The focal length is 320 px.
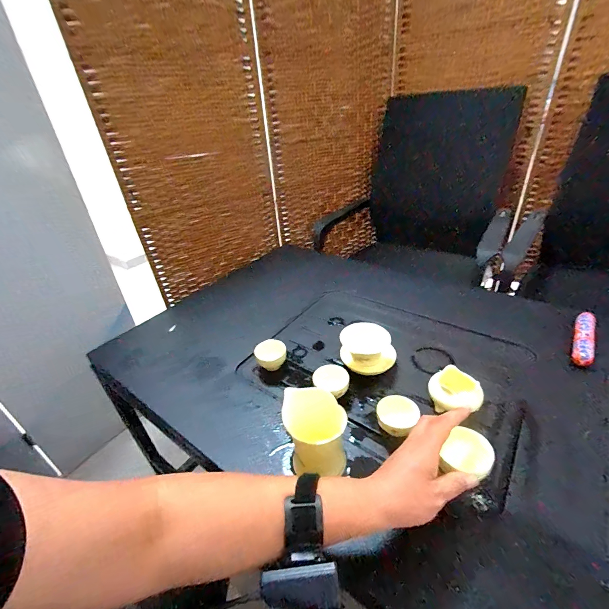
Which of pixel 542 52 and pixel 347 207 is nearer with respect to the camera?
pixel 542 52

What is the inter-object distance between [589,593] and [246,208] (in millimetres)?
1200

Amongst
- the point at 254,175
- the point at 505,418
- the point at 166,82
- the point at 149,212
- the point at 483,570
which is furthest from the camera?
the point at 254,175

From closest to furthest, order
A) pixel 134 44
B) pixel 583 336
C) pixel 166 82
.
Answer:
pixel 583 336
pixel 134 44
pixel 166 82

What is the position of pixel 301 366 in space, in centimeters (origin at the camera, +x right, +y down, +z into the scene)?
(-0.6, 12.2, 62.8)

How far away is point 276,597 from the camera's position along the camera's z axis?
276 millimetres

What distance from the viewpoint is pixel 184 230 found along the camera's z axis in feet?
3.598

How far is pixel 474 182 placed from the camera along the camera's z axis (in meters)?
1.184

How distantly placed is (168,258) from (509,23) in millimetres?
1260

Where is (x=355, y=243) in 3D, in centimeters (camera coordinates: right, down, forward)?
(22.8, -27.4, 142.8)

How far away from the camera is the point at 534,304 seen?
752 mm

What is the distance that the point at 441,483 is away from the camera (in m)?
0.324

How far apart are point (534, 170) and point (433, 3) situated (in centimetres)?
60.3

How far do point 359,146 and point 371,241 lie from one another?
40.6 cm

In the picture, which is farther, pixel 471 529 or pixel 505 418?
pixel 505 418

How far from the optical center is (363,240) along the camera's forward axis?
56.69 inches

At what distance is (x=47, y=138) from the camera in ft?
2.701

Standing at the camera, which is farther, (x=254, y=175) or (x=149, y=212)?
(x=254, y=175)

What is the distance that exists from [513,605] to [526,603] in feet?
0.044

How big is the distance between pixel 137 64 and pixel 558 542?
121.4 centimetres

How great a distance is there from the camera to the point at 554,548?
14.15 inches

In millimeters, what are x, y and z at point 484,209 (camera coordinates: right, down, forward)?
(676, -355, 1197)

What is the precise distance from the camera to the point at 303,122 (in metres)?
1.124
